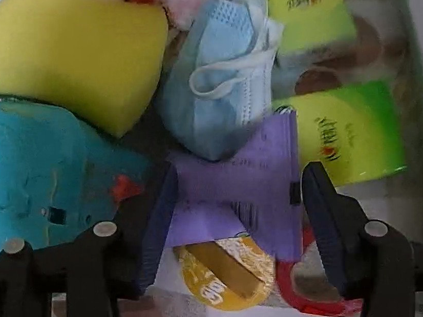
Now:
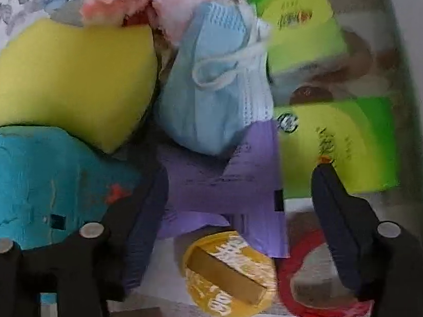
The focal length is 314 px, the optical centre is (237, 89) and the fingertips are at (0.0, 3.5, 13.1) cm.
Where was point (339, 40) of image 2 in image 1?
[349, 25]
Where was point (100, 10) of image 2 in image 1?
out of view
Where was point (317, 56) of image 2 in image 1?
[326, 39]
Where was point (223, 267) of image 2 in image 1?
[221, 253]
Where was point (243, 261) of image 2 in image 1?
[243, 251]
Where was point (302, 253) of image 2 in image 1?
[303, 244]
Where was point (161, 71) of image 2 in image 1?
[166, 52]
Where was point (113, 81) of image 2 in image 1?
[116, 56]
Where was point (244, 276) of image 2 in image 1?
[242, 266]
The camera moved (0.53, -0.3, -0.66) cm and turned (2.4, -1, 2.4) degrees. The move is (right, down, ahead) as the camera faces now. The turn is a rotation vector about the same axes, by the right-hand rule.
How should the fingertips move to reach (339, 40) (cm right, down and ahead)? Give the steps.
Same point in image 1: (349, 25)
Lens distortion: too large to triangulate
Estimated depth ≈ 16.6 cm
Right of the camera ≈ 5.7 cm
Down from the camera ≈ -2.7 cm
From the fingertips = (right, down, depth) - fingertips = (5.7, -2.7, 16.6) - (0.0, 3.5, 13.1) = (5.7, -6.2, 3.5) cm
Between the fingers? no
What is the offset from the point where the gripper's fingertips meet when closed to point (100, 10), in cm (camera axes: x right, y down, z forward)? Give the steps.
Same point in image 1: out of view, so can't triangulate
Estimated depth ≈ 16.3 cm
Right of the camera ≈ -7.8 cm
Down from the camera ≈ -4.5 cm
From the fingertips = (right, down, depth) - fingertips = (-7.8, -4.5, 16.3) - (0.0, 3.5, 13.1) = (-7.8, -8.0, 3.2) cm
Between the fingers? no
